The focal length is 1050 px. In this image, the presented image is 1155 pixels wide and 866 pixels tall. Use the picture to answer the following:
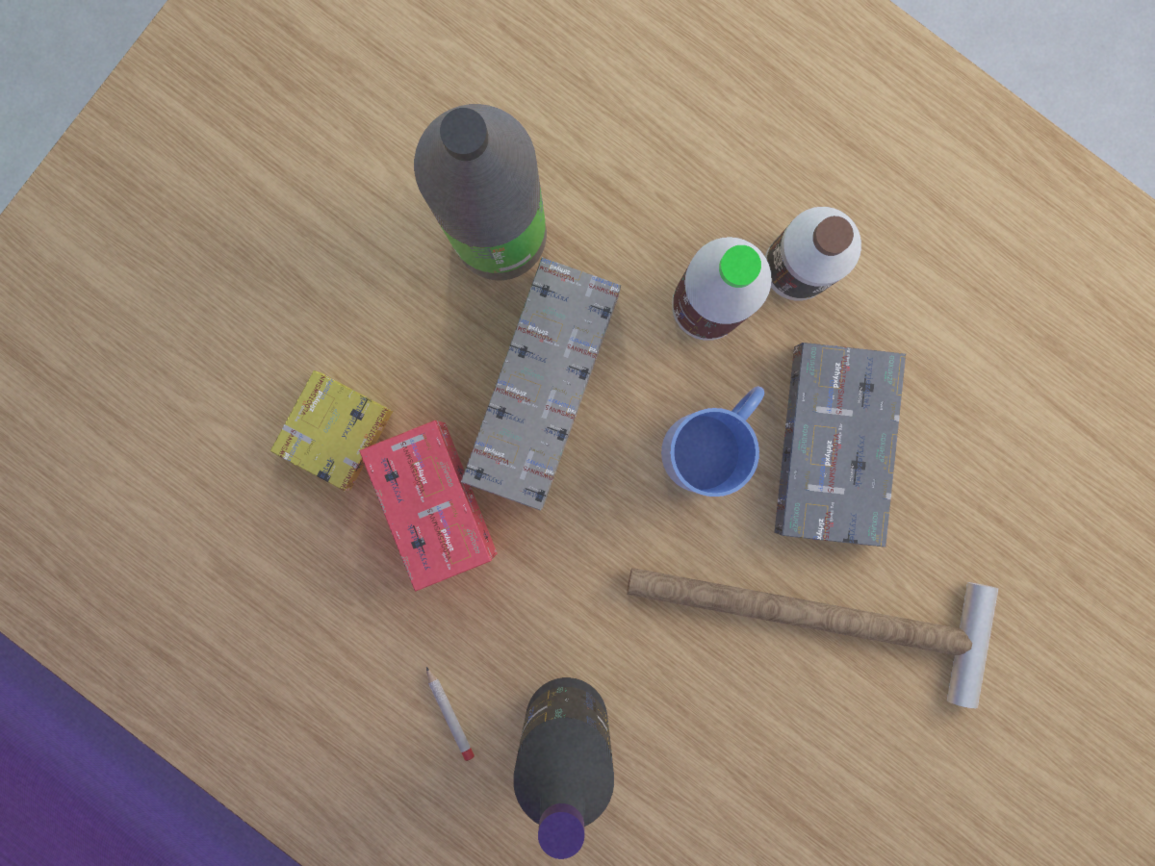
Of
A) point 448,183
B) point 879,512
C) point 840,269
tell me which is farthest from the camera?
point 879,512

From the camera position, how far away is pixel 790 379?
0.980 m

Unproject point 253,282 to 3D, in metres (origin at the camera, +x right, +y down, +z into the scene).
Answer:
(-0.303, -0.141, 0.983)

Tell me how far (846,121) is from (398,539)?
0.564m

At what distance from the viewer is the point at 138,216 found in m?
0.985

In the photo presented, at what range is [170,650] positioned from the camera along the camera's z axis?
976 millimetres

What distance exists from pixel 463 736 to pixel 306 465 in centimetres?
28.7

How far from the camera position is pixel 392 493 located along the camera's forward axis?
90.6 cm

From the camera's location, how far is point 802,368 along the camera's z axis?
3.091 ft

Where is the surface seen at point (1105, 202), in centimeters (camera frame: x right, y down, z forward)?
(49.4, -21.6, 98.4)

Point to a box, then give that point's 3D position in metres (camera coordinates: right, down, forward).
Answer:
(330, 430), at (-0.224, -0.002, 0.953)

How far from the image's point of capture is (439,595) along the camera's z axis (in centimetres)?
97.7

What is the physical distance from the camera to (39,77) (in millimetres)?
1750

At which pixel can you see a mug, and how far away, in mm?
(713, 448), 975 mm

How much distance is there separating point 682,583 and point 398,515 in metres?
0.262

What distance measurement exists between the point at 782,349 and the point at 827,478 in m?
0.130

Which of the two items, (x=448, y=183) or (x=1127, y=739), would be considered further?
(x=1127, y=739)

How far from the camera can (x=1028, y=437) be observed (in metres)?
0.979
